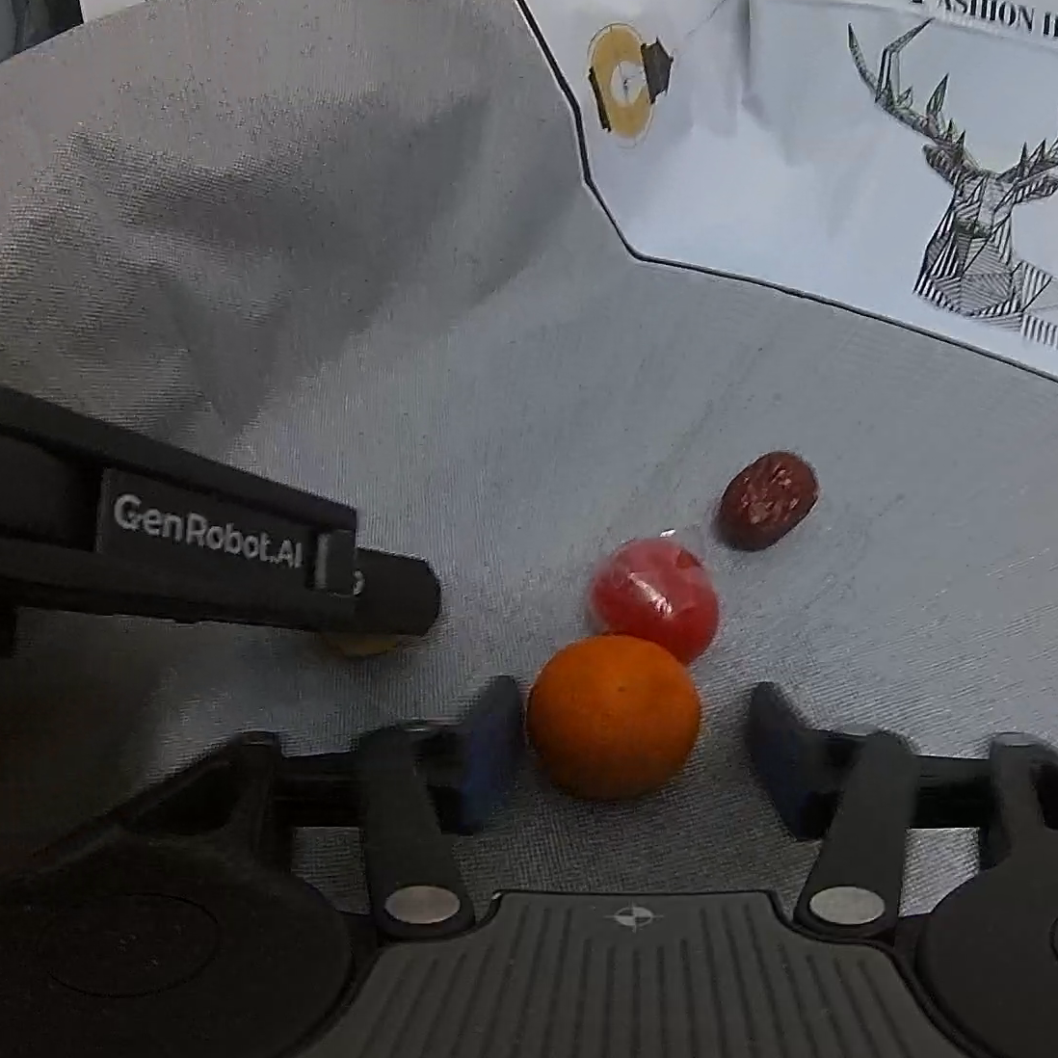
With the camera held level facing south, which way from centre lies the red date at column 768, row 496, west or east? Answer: west
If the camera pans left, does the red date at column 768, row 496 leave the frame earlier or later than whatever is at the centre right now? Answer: earlier
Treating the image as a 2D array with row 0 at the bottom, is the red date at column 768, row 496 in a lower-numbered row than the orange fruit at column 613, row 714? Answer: no
